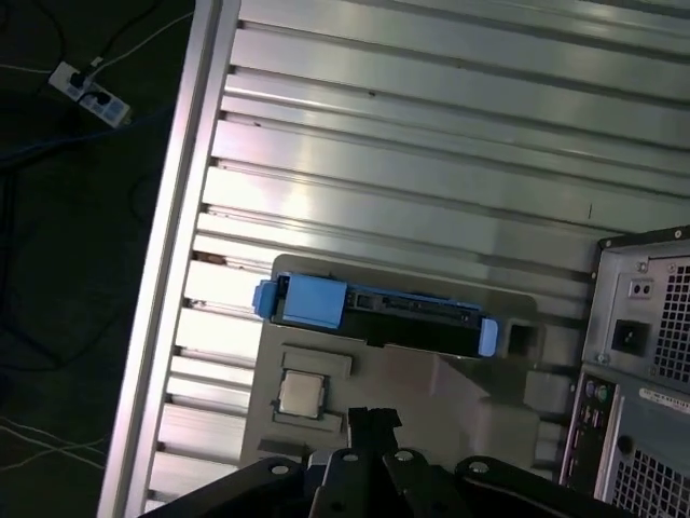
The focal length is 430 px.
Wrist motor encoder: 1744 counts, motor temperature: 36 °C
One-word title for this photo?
Workbench
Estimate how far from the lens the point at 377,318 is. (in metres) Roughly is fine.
0.20 m.
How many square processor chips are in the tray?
There is one square processor chip in the tray.
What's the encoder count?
The wrist motor encoder reads 1744 counts.
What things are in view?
A square chip in a grey tray, a black and blue part, a metal computer case, a ridged metal table, a power strip with cables and a black gripper.
